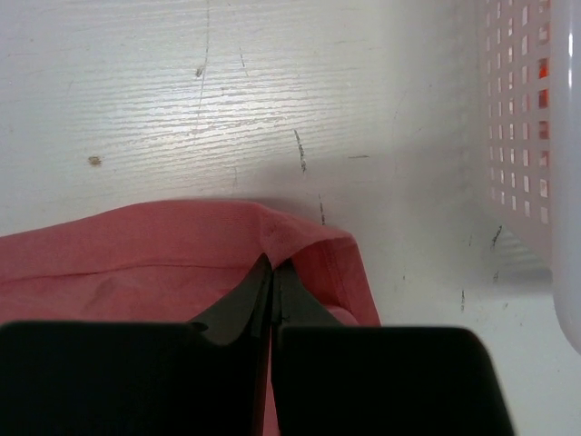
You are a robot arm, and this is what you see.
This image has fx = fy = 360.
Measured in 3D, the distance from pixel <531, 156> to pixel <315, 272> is 105 millimetres.
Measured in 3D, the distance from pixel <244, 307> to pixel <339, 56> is 150 millimetres.
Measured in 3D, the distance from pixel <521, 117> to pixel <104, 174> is 199 millimetres.
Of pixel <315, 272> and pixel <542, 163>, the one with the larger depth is pixel <315, 272>.
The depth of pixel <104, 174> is 190 millimetres.
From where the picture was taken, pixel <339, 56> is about 185 millimetres away.
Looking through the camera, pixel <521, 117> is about 140 millimetres away.
